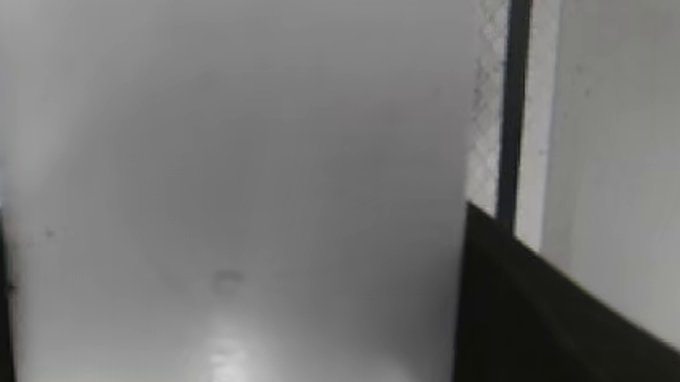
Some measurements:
In the end effector's own frame, reaching the eraser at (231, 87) takes a move of 0 millimeters right, 35 millimeters up and 14 millimeters back.
